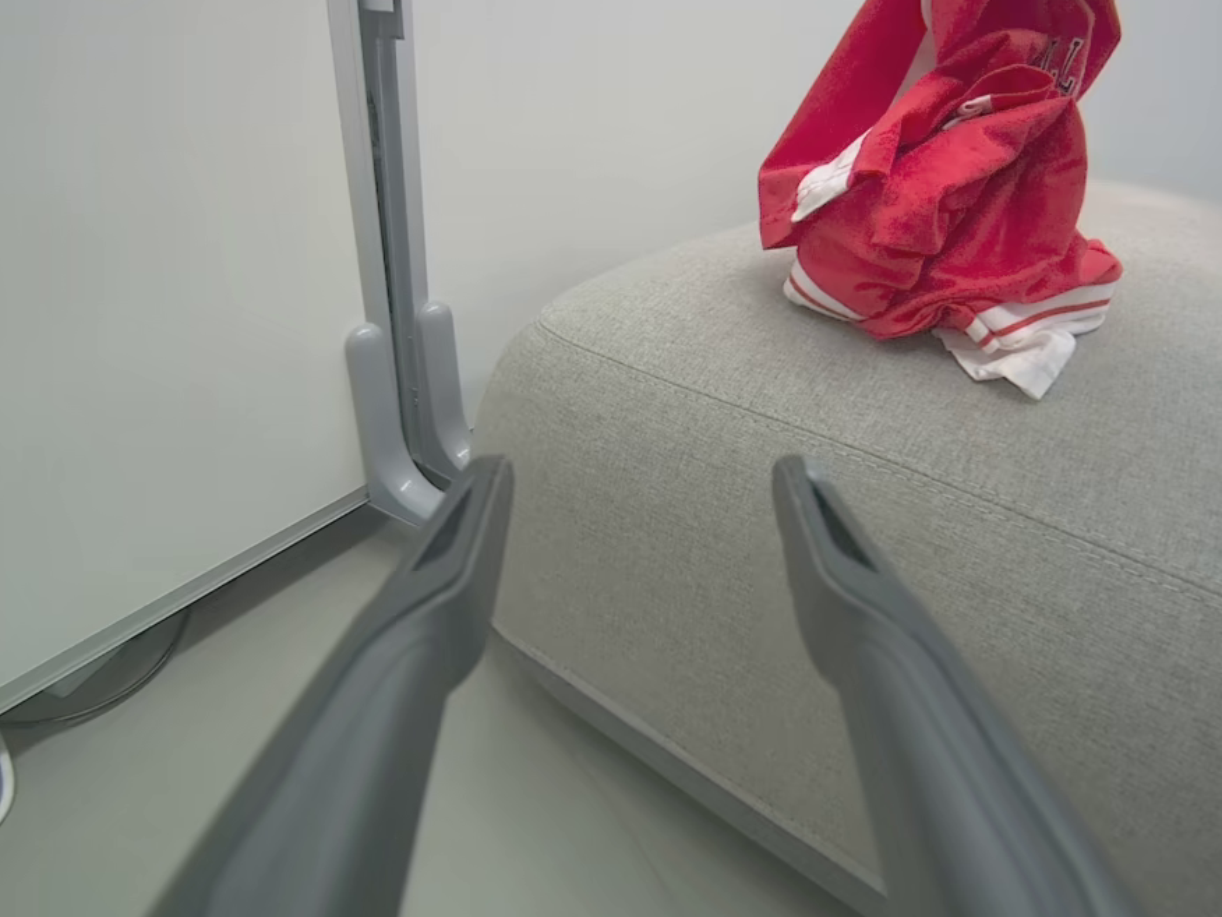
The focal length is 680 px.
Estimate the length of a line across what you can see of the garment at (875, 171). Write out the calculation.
True size ~ 15.8 cm
Edges: (760, 171), (1085, 171)
Size in pixels = 1085 - 760 = 325 px
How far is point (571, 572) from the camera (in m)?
0.402
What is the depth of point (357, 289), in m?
0.590
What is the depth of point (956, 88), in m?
0.320
